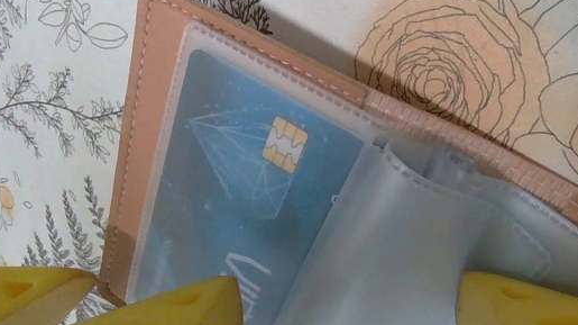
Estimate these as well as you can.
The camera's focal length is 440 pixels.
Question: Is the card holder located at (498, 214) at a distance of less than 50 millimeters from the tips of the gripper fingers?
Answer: Yes.

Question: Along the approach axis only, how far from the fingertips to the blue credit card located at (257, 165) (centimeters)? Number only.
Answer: 1.7

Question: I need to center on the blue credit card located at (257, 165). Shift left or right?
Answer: left

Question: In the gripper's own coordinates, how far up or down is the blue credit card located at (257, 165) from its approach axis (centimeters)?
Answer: up by 2.2

